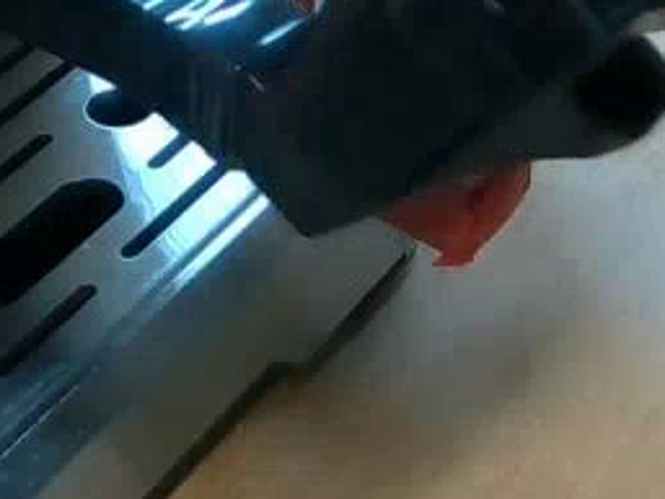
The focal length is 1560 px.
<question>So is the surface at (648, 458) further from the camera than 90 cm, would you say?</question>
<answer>No.</answer>
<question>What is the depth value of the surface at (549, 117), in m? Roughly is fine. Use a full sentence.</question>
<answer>From the viewpoint of this photo, the surface at (549, 117) is 0.24 m away.</answer>
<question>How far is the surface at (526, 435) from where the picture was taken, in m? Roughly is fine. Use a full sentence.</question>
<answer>Measured from the camera, the surface at (526, 435) is 0.43 m away.</answer>
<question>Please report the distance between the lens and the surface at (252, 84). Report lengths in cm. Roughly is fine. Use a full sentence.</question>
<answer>The surface at (252, 84) has a depth from the camera of 28 cm.</answer>
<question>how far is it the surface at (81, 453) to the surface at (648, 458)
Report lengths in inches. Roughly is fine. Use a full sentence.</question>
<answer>The straight-line distance between the surface at (81, 453) and the surface at (648, 458) is 6 in.</answer>
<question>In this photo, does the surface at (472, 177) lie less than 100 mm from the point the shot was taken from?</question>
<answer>No.</answer>
